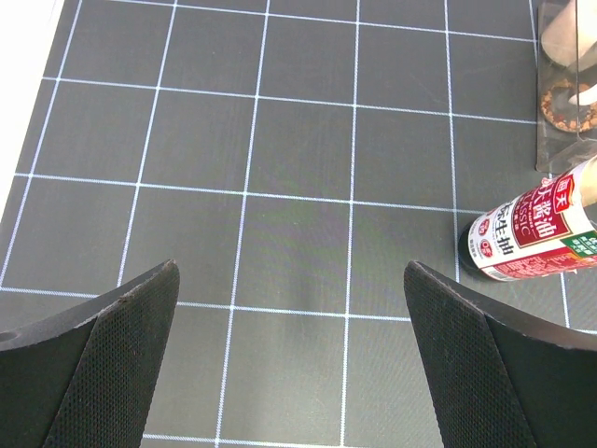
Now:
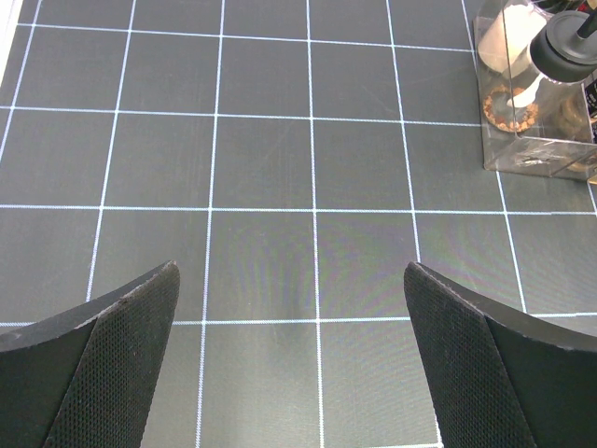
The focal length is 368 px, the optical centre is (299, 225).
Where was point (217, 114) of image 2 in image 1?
[258, 96]
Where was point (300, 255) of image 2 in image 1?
[334, 247]
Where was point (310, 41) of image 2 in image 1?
[358, 23]
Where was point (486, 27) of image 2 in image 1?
[553, 15]
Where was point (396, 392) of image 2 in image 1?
[423, 396]
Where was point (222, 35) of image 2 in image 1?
[268, 14]
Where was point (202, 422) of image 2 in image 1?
[225, 405]
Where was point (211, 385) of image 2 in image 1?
[235, 371]
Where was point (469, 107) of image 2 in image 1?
[526, 102]
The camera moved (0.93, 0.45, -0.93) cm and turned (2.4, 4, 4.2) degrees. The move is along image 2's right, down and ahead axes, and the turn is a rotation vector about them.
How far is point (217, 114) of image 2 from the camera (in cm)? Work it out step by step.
Match in image 1: (258, 96)
Lens distortion: small
Corrected for the turn = (258, 96) rotated by (-2.4, -4, -4.2) degrees = (224, 116)
Shift in x = 224 - 217 = 7 px, too small to triangulate
Depth ≈ 39.3 cm
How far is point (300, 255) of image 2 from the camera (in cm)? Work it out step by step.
Match in image 1: (334, 247)
Lens distortion: small
Corrected for the turn = (334, 247) rotated by (-2.4, -4, -4.2) degrees = (310, 261)
Shift in x = 310 - 300 = 10 px
Pixels from centre = 310 - 299 = 11 px
Depth = (focal length * move right - pixels from centre * move ahead) / shift = (368 * 0.93 - 11 * (-0.93)) / 10 = (342.24 - (-10.23)) / 10 = 352.47 / 10 = 35.2 cm
